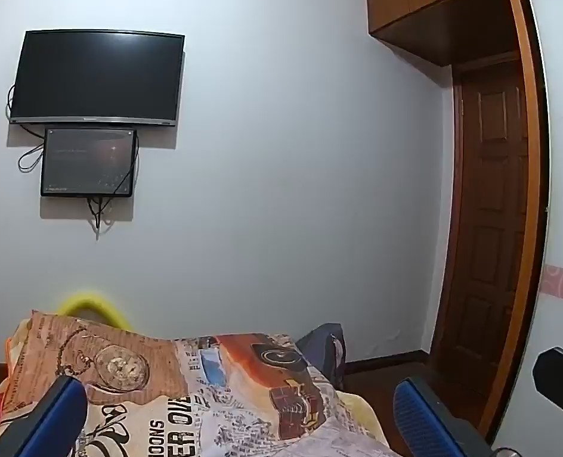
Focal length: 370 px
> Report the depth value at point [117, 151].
1.36 metres
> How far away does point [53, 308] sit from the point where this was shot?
1.33 metres
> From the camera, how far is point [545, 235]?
1.06 metres
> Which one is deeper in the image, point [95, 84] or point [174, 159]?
point [174, 159]
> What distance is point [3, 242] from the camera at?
1.22 metres
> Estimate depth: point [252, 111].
1.67 metres
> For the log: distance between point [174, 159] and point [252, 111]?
0.43 metres
